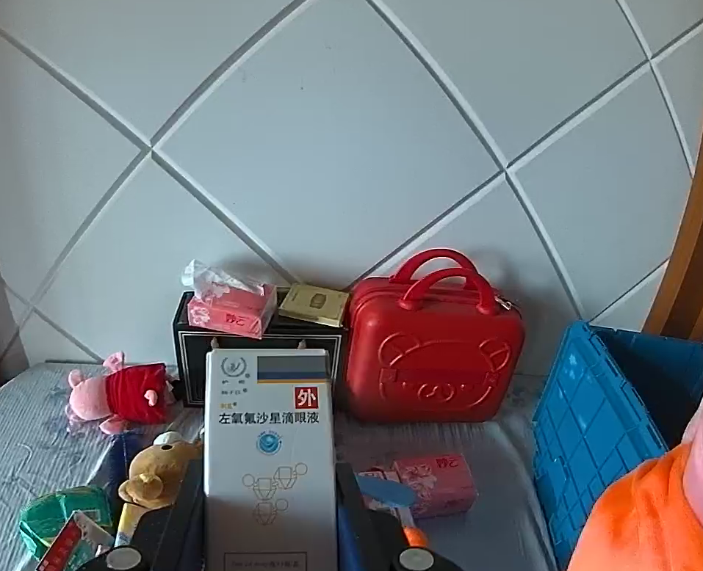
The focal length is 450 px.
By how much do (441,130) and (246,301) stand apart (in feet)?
1.381

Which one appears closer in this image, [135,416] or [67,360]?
[135,416]

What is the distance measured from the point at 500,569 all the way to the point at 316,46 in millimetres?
814

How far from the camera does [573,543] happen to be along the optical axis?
0.463 metres

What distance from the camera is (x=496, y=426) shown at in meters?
0.806

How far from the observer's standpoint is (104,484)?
1.825 feet

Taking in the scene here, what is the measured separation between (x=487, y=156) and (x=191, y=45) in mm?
507

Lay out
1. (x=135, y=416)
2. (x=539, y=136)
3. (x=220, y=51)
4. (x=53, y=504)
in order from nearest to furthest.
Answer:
(x=53, y=504) → (x=220, y=51) → (x=135, y=416) → (x=539, y=136)

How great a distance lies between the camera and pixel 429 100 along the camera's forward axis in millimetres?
686

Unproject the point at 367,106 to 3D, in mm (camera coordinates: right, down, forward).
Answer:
(35, -285, 680)

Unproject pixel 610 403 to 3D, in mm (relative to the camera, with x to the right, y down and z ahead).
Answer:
(317, 123, 467)

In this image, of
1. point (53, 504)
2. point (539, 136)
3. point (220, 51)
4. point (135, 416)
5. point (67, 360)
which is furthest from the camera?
point (67, 360)

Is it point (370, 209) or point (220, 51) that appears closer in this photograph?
point (220, 51)

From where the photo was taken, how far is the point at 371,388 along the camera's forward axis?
28.39 inches

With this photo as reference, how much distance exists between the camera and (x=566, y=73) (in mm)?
675

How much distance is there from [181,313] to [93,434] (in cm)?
26.8

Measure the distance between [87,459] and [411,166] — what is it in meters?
0.723

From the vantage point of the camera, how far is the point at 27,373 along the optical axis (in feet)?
2.474

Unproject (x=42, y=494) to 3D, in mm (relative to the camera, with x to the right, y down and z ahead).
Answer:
(-470, 313, 522)

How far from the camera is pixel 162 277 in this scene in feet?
2.522

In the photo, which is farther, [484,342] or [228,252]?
[228,252]

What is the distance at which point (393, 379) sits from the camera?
716 mm

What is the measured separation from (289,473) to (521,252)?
0.821 meters
